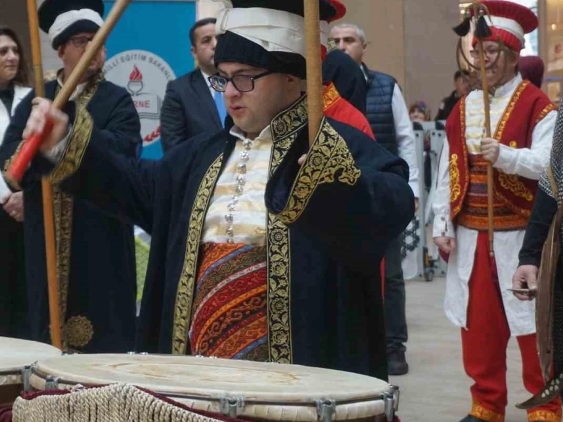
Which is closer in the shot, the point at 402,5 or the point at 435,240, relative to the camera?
the point at 435,240

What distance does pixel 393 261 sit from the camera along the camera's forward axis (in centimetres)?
725

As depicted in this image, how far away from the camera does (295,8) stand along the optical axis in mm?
2883

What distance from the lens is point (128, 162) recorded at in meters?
3.10

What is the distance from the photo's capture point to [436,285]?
1054 cm

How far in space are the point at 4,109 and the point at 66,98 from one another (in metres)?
3.25

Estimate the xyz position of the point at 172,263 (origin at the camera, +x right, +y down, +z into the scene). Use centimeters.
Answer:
(-27, 13, 300)

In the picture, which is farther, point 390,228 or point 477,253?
point 477,253

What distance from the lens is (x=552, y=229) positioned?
11.3 ft

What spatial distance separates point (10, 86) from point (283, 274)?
142 inches

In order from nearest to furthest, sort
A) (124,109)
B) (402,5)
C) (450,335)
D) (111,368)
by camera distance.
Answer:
(111,368) < (124,109) < (450,335) < (402,5)

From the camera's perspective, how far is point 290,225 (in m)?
2.54

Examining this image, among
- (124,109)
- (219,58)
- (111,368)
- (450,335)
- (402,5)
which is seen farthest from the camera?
(402,5)

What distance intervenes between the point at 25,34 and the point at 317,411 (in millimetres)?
9769

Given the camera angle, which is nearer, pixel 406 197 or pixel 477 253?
pixel 406 197

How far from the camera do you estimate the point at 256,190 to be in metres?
2.96

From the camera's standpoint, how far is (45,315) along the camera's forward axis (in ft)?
15.6

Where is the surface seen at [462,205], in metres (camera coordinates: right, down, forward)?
(0.80, -0.03, 5.45)

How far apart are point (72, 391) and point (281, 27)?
41.9 inches

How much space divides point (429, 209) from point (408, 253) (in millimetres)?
774

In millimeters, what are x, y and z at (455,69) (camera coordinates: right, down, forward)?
(2037, -1655, 14369)

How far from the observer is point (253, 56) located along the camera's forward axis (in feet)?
9.33

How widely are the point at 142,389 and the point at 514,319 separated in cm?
344
